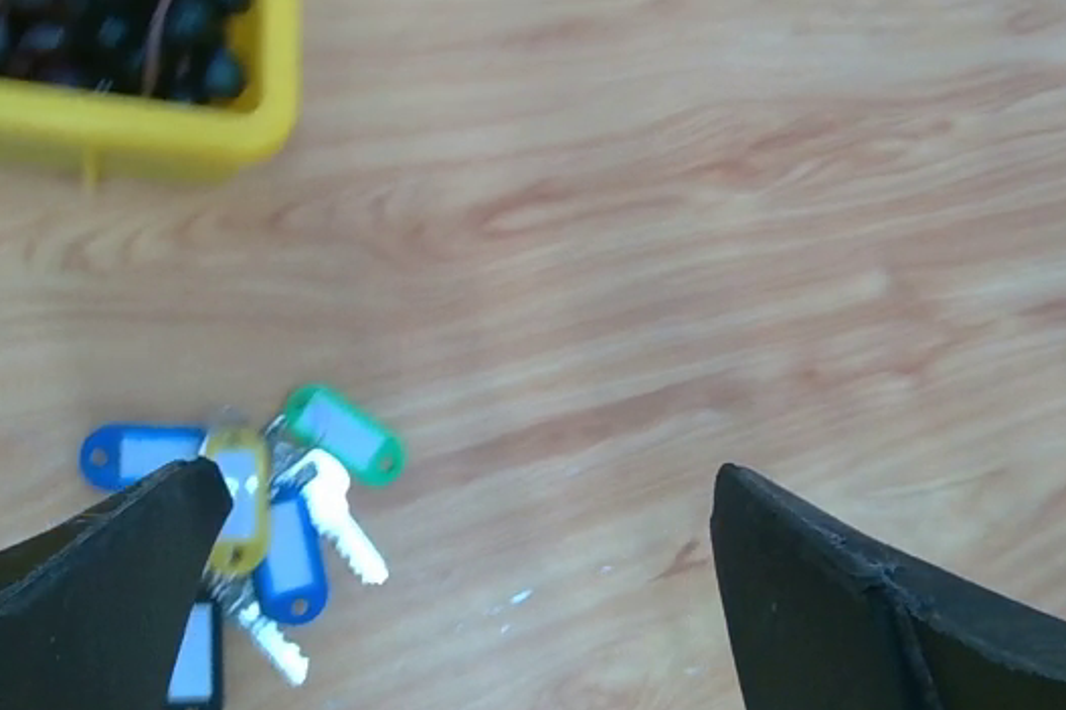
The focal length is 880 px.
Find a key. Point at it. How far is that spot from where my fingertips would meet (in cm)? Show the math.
Where the fingertips would meet: pixel (456, 483), depth ≈ 14.9 cm
Key: pixel (320, 472), depth ≈ 31.1 cm
Ahead = object depth - fingertip depth = 31.1 - 14.9 = 16.2 cm
Right of the fingertips ≈ -5.0 cm
Down from the fingertips ≈ 1.5 cm
Total distance = sqrt(ahead^2 + right^2 + down^2) = sqrt(16.2^2 + (-5.0)^2 + 1.5^2) = 17.0 cm
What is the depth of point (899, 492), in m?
0.40
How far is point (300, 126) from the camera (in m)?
0.34
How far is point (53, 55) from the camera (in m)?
0.27
